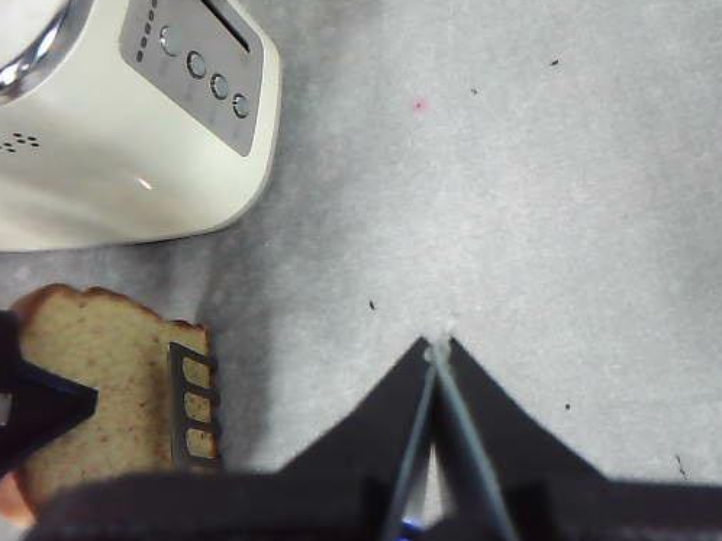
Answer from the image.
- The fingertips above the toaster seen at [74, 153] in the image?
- no
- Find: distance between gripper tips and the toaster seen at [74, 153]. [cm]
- 24.6 cm
